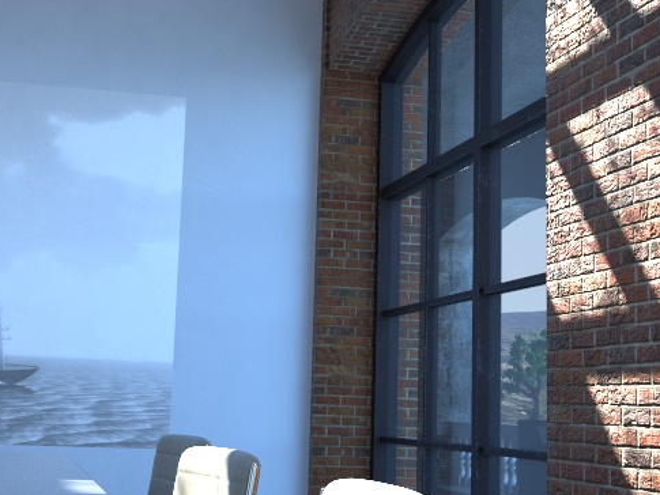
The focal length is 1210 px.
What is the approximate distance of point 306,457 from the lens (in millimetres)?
8105

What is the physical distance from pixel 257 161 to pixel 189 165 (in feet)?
1.55

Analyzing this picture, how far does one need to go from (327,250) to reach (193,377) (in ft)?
4.05

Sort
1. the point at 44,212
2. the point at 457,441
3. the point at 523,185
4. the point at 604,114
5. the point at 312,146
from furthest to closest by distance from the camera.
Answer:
the point at 312,146 → the point at 44,212 → the point at 457,441 → the point at 523,185 → the point at 604,114

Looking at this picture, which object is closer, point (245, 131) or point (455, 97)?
point (455, 97)

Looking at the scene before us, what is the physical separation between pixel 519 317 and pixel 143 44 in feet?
11.4

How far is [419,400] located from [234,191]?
1925 mm

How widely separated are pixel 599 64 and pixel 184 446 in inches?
81.5

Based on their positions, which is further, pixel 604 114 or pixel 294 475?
pixel 294 475

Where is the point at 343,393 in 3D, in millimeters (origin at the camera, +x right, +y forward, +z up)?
(88, 8113, -975)

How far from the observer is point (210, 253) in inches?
319

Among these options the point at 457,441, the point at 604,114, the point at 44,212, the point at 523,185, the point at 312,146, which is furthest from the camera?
the point at 312,146

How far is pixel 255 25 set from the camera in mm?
8379

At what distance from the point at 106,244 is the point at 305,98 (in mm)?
1723

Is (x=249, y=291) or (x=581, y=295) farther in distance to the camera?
(x=249, y=291)

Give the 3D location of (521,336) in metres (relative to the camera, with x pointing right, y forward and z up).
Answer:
(0.95, 6.05, -0.44)

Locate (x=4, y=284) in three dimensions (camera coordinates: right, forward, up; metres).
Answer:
(-2.10, 7.73, -0.24)

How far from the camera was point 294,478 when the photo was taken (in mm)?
8064

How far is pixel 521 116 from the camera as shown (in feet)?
19.8

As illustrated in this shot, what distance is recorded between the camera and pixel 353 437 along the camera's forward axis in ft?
26.6

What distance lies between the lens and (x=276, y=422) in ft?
26.5

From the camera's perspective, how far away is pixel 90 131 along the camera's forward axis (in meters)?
7.99

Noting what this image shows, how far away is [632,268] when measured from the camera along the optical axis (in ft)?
13.2
